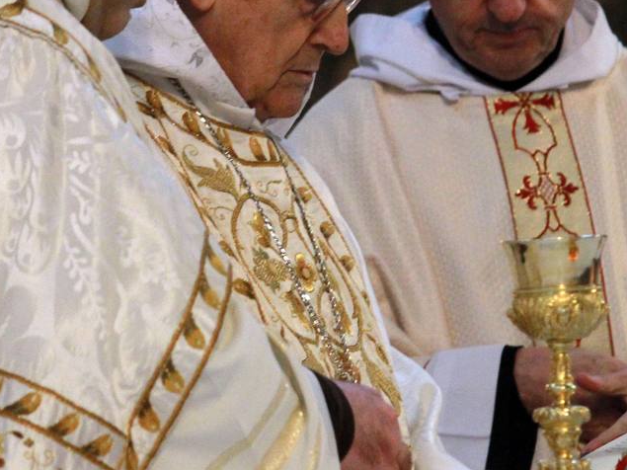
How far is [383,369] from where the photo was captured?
23.3 ft

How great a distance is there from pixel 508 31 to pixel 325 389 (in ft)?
12.8

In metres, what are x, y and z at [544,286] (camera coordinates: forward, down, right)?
(5.51, 0.07, 0.30)

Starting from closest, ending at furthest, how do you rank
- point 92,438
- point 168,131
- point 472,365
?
point 92,438, point 168,131, point 472,365

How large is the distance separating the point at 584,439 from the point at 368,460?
8.29 ft

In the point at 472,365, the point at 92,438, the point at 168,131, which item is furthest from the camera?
the point at 472,365

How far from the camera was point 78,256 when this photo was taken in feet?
15.8

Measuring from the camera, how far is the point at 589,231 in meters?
9.17

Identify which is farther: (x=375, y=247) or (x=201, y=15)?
(x=375, y=247)

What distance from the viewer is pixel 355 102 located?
375 inches

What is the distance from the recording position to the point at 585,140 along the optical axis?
9.46 m

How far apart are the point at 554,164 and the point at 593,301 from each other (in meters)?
3.88

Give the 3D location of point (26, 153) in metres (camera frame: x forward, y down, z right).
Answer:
(4.90, -0.09, -0.33)

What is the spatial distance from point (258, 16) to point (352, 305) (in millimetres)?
516

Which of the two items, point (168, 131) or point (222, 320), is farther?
point (168, 131)

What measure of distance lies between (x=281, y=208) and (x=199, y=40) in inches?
13.0

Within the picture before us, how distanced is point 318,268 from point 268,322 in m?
0.48

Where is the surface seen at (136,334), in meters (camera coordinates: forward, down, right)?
(4.81, 0.11, -0.20)

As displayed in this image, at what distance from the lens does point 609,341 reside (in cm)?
882

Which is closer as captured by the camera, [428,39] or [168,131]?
[168,131]

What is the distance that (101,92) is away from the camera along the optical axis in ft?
16.8

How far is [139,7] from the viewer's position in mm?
6543

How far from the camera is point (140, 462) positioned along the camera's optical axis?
477 cm
